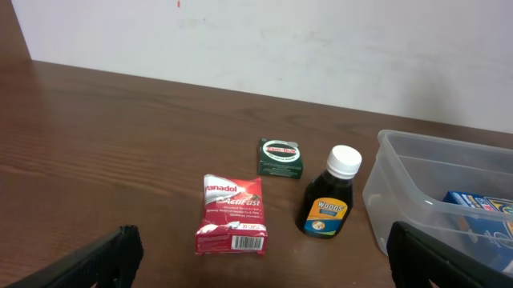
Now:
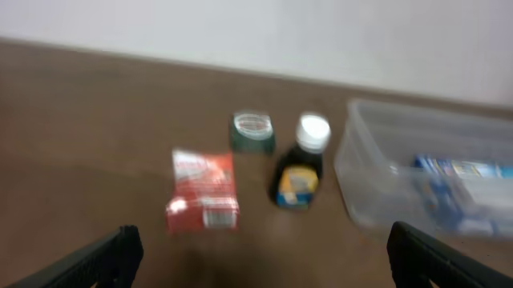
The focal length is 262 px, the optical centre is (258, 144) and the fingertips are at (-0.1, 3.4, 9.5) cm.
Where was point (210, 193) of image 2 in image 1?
[239, 218]
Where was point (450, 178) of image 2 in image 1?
[490, 215]
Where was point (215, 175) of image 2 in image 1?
[244, 200]
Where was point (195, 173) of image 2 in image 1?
[225, 196]
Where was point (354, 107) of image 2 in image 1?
[385, 137]
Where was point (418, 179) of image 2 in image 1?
[455, 215]
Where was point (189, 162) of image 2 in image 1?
[219, 185]
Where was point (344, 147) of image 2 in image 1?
[373, 176]
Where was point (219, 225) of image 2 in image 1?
[246, 250]
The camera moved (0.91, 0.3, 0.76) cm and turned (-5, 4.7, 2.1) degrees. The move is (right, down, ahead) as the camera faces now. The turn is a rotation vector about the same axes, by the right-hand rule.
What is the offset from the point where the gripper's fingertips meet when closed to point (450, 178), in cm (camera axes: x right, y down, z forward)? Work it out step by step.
Same point in image 1: (490, 215)
Lens distortion: small
Without the rotation = (490, 215) rotated by (5, -4.7, -2.1) degrees = (452, 180)
Disparity in x = 452 − 450 = 2 px, too small to triangulate
Depth ≈ 24.3 cm
Right of the camera ≈ 18.1 cm
Down from the camera ≈ 3.3 cm
From the fingertips = (right, down, depth) − fingertips = (18.1, 3.3, 24.3) − (-0.1, 3.4, 9.5) = (18.2, -0.1, 14.8) cm
Between the fingers? no
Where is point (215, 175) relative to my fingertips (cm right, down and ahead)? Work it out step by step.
Same point in image 1: (244, 200)
Lens distortion: small
Without the rotation = (244, 200) rotated by (5, -4.7, -2.1) degrees = (224, 178)
Disparity in x = 224 − 215 = 9 px, too small to triangulate
Depth ≈ 27.5 cm
Right of the camera = (x − centre x) × depth / focal length = (215 − 258) × 27.5 / 262 = -4.5 cm
Down from the camera = (y − centre y) × depth / focal length = (175 − 144) × 27.5 / 262 = 3.3 cm
From the fingertips = (right, down, depth) − fingertips = (-4.5, 3.3, 27.5) − (-0.1, 3.4, 9.5) = (-4.4, -0.1, 18.0) cm
Between the fingers? no
